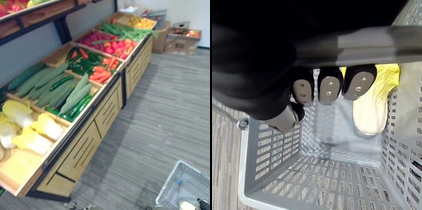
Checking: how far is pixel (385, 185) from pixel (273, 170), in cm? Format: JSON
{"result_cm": 21.8}
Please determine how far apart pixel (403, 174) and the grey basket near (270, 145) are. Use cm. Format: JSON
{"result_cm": 23.4}
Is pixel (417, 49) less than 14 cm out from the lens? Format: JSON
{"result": true}
